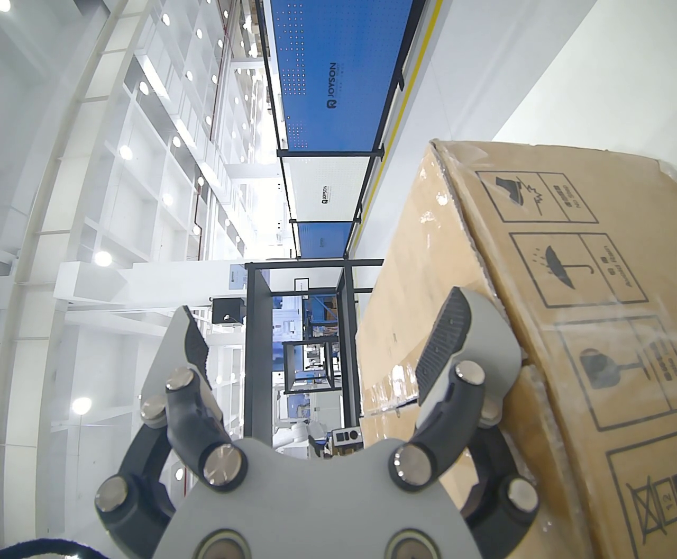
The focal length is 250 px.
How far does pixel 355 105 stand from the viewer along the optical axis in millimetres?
2002

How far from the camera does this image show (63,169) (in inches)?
105.97

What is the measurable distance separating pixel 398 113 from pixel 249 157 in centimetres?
481.5

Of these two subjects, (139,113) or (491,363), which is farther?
(139,113)

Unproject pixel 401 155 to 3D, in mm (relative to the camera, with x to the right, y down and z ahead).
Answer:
(601, -1070, 2121)

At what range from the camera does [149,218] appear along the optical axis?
4.04 m

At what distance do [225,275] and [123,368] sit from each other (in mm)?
1906

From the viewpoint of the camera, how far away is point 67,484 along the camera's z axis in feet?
8.29

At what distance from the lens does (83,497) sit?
2691 millimetres

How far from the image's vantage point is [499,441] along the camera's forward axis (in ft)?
0.24

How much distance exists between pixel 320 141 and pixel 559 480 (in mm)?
2528

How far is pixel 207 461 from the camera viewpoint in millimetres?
55

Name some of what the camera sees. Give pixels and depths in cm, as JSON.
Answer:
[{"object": "cardboard box", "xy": [554, 266], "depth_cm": 8.6}]

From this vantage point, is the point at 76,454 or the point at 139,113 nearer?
the point at 76,454

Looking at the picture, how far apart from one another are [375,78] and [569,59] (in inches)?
84.15

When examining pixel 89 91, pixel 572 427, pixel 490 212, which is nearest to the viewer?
pixel 572 427

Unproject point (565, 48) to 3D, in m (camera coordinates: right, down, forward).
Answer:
(0.205, -0.205, 0.190)

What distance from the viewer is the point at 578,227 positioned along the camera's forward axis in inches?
3.75
